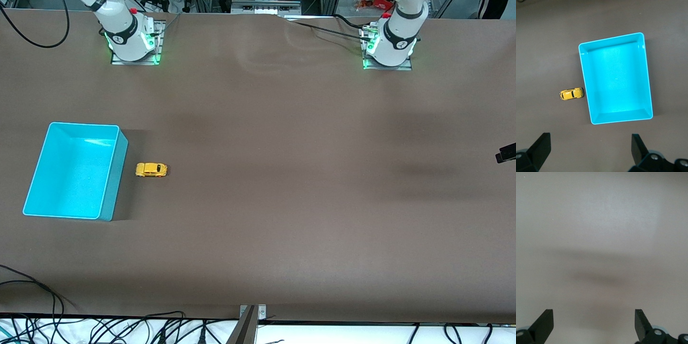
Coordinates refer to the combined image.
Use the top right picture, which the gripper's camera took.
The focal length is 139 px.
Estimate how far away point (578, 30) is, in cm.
60.6
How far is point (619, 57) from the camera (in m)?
0.593
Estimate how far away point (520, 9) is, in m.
0.627
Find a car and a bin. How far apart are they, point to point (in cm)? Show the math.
Car: at (571, 94), depth: about 61.1 cm
Bin: at (584, 79), depth: about 53.5 cm
Difference across the image: about 9.2 cm
Depth difference = 61.1 - 53.5 = 7.6 cm
Straight-line distance = sqrt(difference across the image^2 + depth difference^2) = sqrt(9.2^2 + 7.6^2) = 11.9 cm
